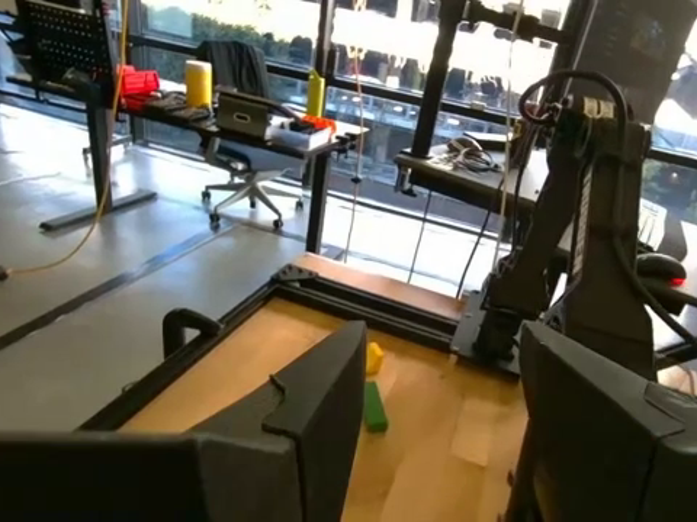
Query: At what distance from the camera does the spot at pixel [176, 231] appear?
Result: 9.7 ft
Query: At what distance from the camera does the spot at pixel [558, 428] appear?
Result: 0.3 ft
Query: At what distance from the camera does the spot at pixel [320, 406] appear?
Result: 0.2 ft
